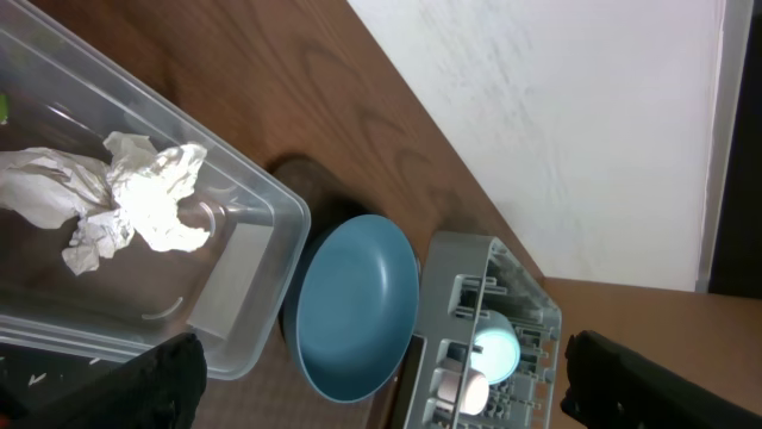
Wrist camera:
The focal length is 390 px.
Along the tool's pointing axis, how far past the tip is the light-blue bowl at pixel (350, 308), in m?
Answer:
0.304 m
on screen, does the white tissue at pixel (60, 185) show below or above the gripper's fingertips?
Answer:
above
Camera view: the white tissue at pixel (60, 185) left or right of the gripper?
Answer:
left
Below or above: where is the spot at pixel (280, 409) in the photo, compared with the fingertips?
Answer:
below
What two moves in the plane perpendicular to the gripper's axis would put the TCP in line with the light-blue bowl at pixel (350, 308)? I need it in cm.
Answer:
left: 4.1 cm; down: 23.7 cm
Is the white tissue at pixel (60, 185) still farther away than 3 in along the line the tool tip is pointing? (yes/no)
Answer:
yes
